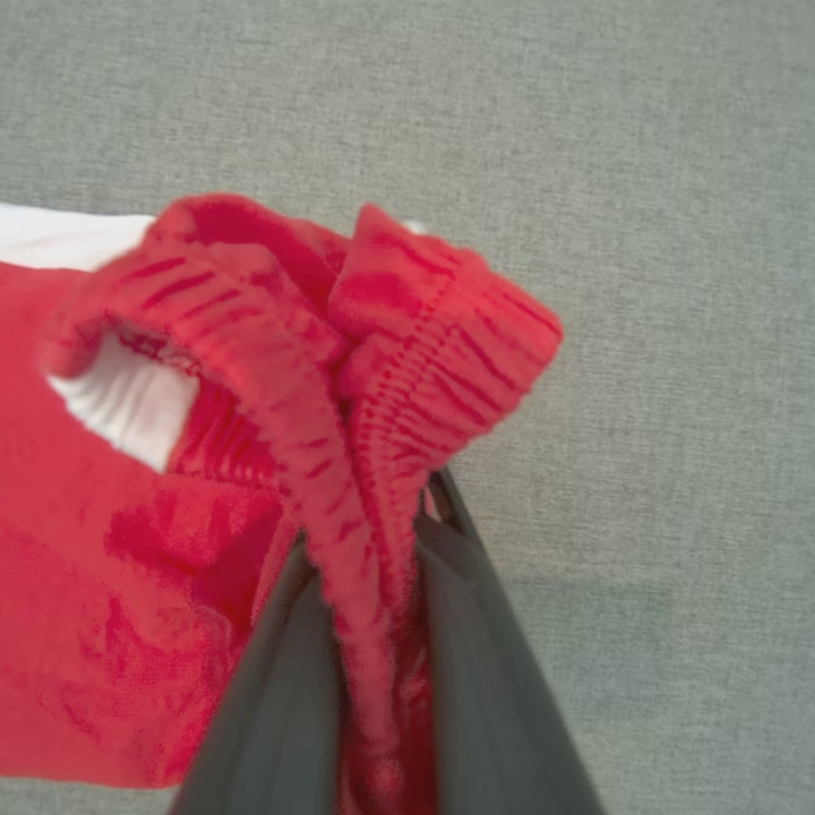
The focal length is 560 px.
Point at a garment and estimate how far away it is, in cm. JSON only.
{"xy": [29, 445], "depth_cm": 15.2}
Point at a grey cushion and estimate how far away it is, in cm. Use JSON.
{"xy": [769, 179], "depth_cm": 18.5}
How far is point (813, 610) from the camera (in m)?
0.182
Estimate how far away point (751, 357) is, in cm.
18.2
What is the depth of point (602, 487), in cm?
17.9
